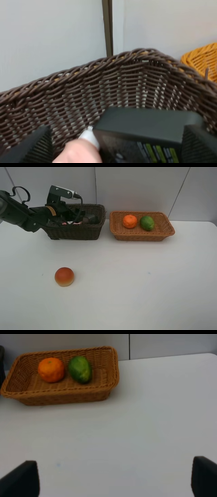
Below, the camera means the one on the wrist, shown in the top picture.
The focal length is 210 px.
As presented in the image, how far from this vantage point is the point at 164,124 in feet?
0.547

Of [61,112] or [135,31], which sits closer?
[61,112]

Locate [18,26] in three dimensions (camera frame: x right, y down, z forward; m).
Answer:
(-0.113, -0.069, 0.263)

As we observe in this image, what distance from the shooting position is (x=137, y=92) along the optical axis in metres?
0.283

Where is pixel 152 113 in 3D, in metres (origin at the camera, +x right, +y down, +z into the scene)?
(0.039, 0.028, 0.177)

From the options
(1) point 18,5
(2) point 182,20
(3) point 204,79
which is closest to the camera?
(3) point 204,79

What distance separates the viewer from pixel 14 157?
0.081 metres

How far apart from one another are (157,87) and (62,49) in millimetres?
149

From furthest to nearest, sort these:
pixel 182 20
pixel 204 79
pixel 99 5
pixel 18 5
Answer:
pixel 182 20, pixel 99 5, pixel 18 5, pixel 204 79

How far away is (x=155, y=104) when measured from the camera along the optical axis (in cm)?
28.1

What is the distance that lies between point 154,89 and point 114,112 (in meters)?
0.095

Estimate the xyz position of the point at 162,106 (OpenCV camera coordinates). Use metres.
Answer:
(0.072, 0.034, 0.274)

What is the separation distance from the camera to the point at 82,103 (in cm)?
26.4

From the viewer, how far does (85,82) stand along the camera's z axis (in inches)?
9.97

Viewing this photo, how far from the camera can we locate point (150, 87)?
272 millimetres

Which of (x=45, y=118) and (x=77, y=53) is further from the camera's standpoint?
(x=77, y=53)

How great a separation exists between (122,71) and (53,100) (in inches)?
3.67

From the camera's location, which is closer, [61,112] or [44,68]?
[61,112]

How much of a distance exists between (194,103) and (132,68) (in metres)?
0.084

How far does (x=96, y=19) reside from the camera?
0.302 metres

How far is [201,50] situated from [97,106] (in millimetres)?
185

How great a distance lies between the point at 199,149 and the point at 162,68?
0.162 meters

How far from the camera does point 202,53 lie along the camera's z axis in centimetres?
32.1
